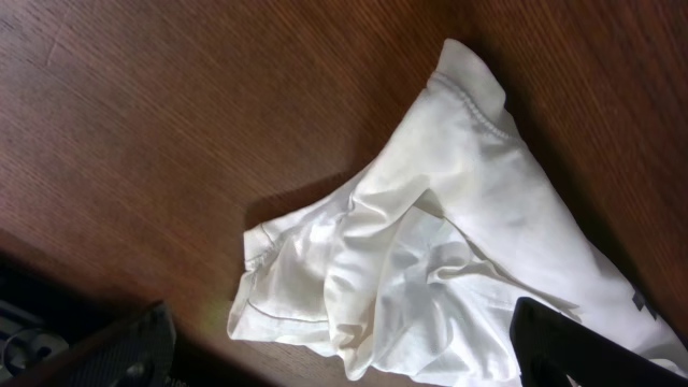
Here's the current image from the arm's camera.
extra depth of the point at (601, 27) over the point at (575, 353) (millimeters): 93
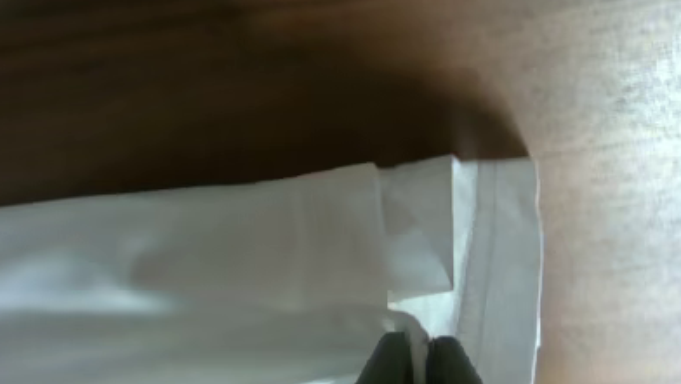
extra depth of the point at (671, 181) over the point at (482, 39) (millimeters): 30
